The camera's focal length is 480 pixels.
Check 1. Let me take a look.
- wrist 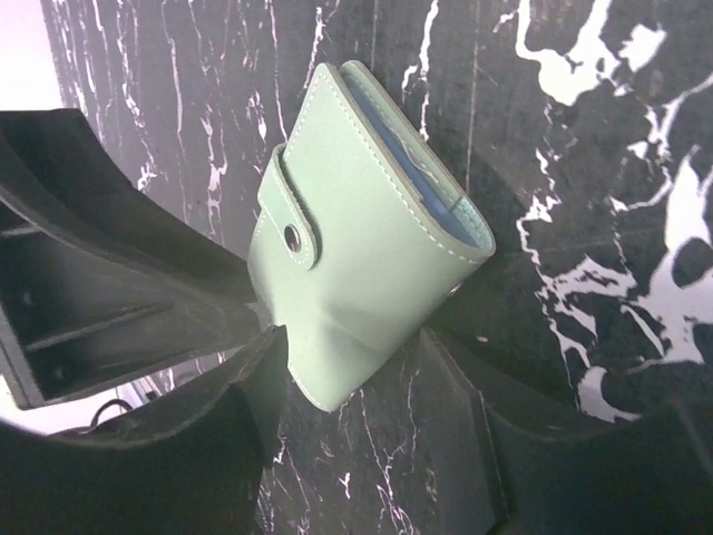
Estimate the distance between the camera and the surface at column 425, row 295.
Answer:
about 5.1 inches
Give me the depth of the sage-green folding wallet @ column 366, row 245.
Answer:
about 5.4 inches
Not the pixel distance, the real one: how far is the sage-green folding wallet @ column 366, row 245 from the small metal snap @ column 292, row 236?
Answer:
about 1.5 inches
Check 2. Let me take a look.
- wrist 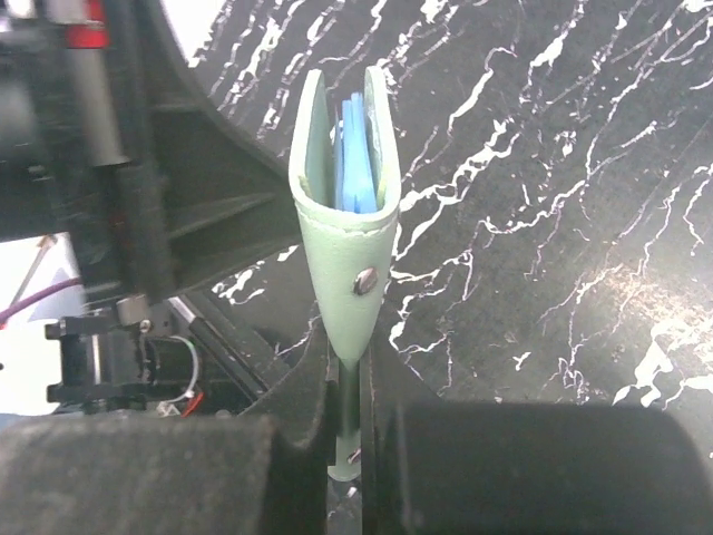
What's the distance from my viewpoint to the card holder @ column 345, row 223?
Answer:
about 3.4 inches
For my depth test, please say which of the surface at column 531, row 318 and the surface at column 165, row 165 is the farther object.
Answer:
the surface at column 531, row 318
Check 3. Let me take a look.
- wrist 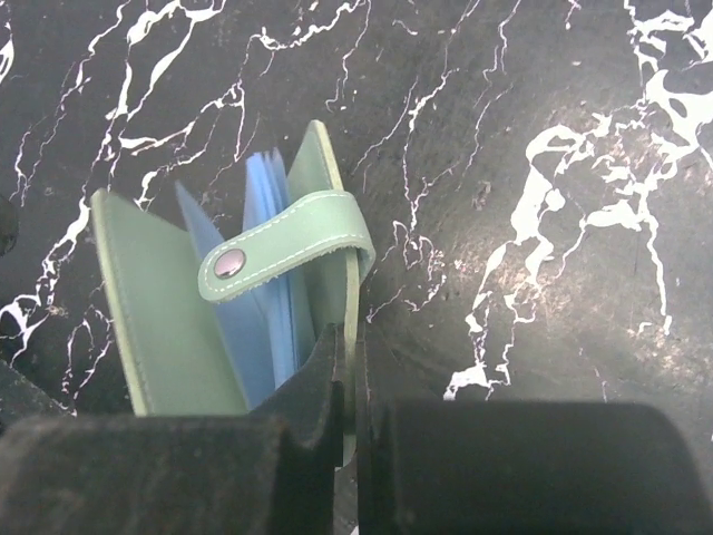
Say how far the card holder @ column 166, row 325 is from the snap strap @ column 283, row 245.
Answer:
about 1.9 inches
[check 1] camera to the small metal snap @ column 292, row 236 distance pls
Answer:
about 6.6 inches
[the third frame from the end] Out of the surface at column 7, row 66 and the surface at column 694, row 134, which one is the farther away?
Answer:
the surface at column 7, row 66
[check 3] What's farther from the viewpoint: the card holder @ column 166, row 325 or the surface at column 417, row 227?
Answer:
the surface at column 417, row 227
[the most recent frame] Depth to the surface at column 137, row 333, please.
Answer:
about 5.3 inches
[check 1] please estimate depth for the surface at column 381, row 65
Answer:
about 5.6 inches
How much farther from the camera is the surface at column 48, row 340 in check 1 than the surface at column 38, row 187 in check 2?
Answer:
1.6 inches
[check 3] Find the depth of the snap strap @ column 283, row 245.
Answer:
about 5.0 inches
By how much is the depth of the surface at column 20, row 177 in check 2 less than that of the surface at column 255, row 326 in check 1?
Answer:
2.7 inches
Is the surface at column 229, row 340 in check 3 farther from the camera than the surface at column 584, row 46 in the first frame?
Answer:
yes
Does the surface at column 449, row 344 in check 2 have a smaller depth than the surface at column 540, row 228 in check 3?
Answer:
no
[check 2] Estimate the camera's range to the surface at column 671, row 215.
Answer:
about 12.9 inches
